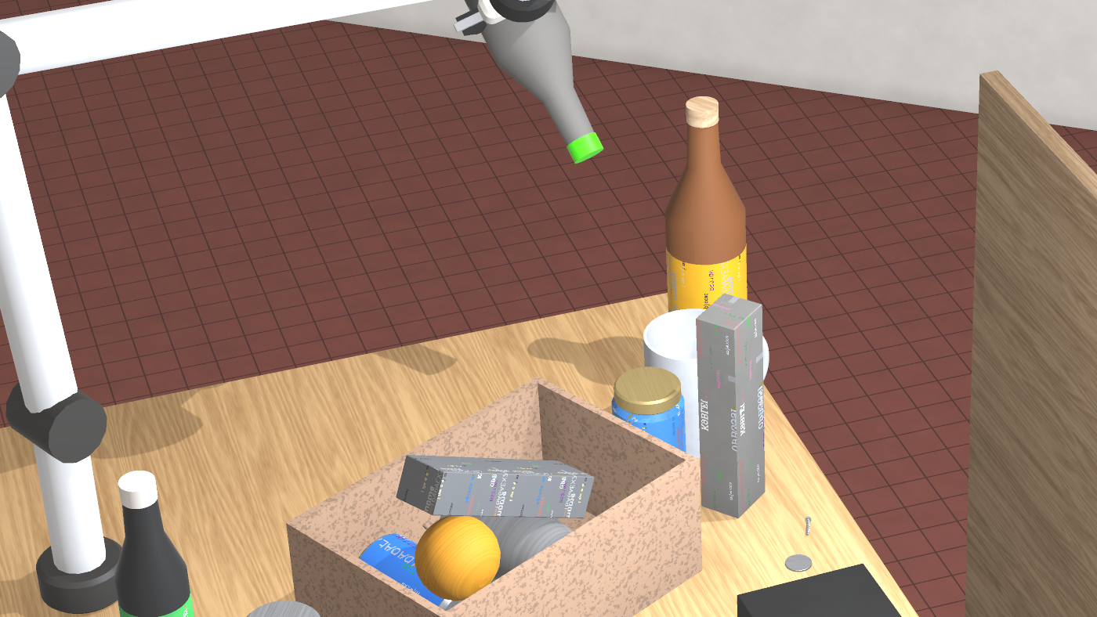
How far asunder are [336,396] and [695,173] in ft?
1.402

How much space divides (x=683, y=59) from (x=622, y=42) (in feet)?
0.368

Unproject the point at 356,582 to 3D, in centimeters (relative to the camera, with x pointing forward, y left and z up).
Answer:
(250.8, 16.1, -23.0)

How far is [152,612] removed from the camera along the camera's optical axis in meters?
2.456

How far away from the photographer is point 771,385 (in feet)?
14.083

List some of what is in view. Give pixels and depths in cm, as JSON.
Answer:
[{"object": "box", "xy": [731, 405], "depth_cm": 266.3}]

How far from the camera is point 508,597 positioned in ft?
8.127

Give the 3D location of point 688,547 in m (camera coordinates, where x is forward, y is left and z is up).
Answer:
(2.636, -0.123, -0.210)

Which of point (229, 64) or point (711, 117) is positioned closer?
point (711, 117)

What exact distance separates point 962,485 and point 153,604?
1837 millimetres

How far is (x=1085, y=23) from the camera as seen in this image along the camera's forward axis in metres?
4.783

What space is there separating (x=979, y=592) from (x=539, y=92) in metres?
0.921

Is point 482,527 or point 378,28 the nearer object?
point 482,527

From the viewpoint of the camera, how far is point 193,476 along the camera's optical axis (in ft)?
9.280

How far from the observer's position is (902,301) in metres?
4.464

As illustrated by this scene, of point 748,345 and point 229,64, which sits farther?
point 229,64

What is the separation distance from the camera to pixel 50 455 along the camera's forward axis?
2583 mm

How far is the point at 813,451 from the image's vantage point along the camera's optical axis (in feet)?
13.611
